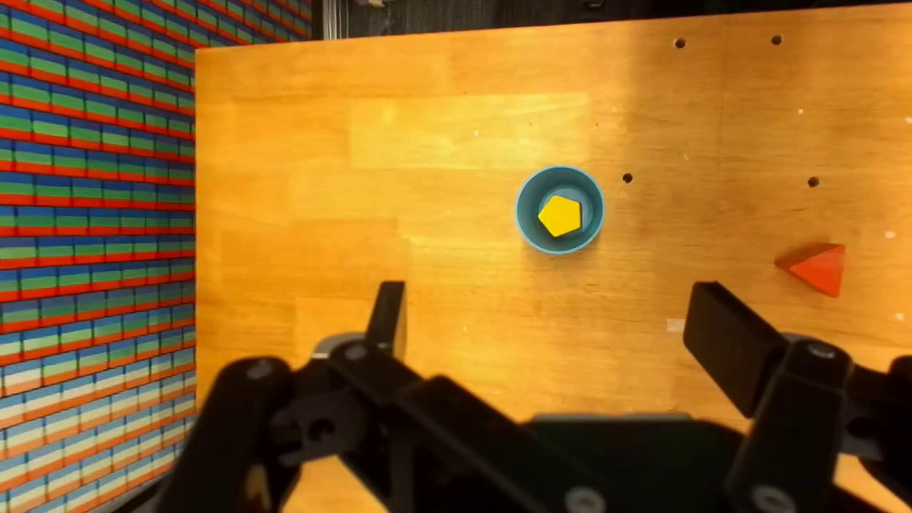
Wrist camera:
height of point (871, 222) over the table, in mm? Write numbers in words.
zero millimetres
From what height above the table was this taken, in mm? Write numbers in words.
five hundred forty-nine millimetres
